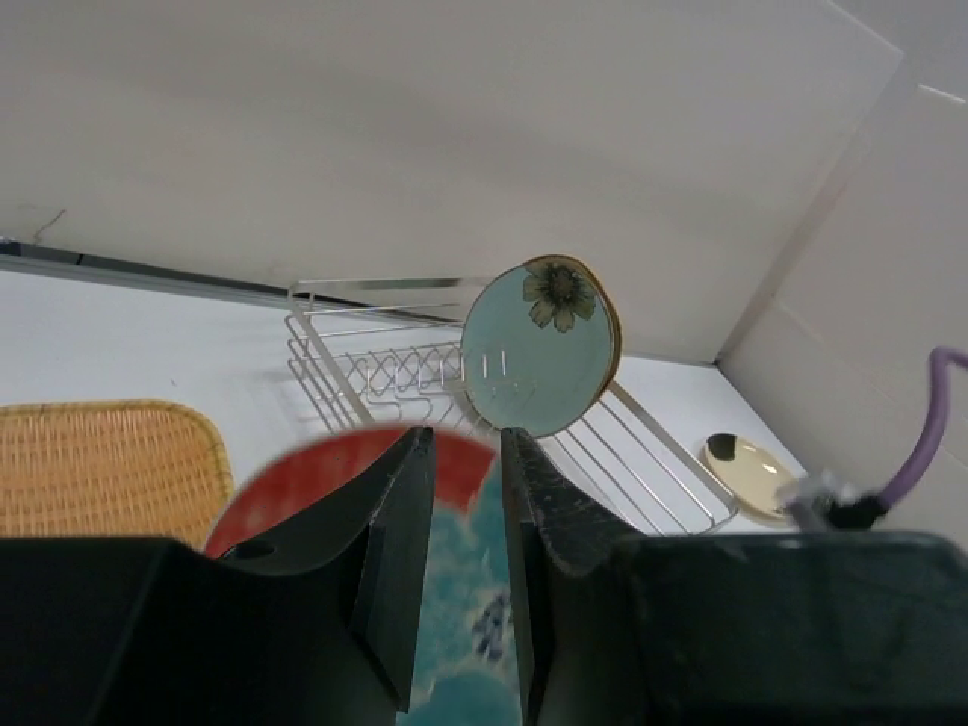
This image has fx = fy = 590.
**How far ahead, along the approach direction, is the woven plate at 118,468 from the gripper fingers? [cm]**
About 15 cm.

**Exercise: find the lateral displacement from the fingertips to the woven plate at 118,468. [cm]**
28 cm to the left.

